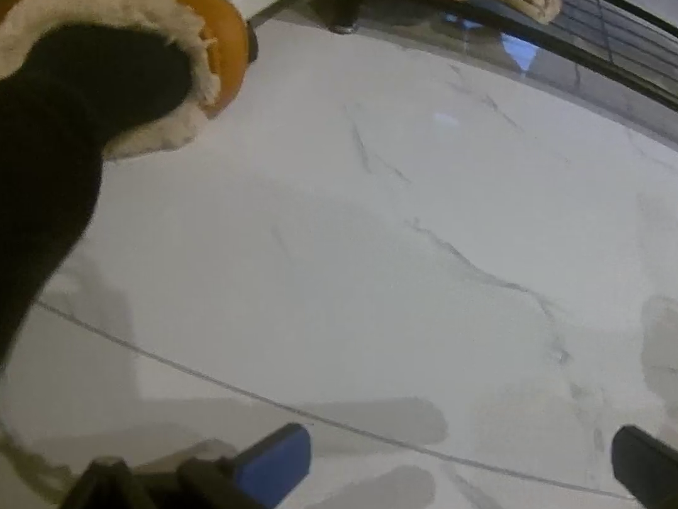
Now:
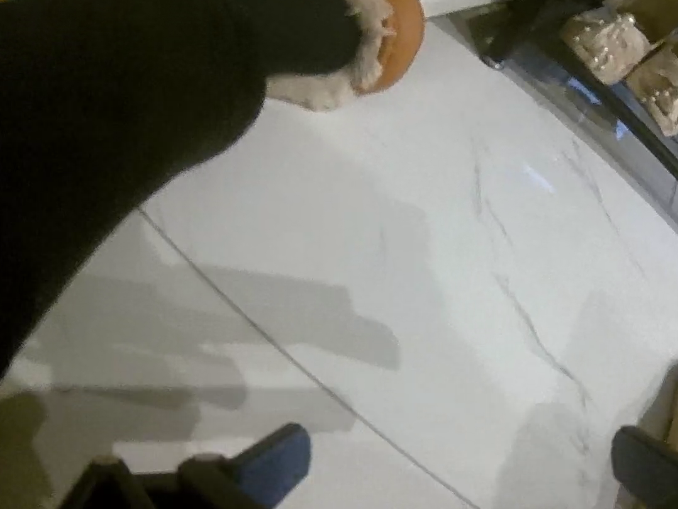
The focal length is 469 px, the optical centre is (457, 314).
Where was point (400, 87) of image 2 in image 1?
[250, 87]
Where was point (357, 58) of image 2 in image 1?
[194, 80]
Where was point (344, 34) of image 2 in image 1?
[174, 64]
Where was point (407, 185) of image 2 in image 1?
[286, 173]
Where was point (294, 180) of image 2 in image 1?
[175, 217]
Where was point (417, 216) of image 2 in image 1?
[305, 197]
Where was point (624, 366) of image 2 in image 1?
[580, 258]
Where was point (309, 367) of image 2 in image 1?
[238, 384]
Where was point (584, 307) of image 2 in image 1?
[514, 216]
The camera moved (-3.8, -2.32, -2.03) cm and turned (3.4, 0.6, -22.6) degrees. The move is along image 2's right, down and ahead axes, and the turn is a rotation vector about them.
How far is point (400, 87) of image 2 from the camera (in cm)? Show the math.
Same point in image 1: (250, 87)
Lens distortion: too large to triangulate
Depth by eye ≈ 33.5 cm
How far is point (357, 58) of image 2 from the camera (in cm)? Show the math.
Same point in image 1: (194, 80)
Lens distortion: too large to triangulate
Depth by eye ≈ 26.9 cm
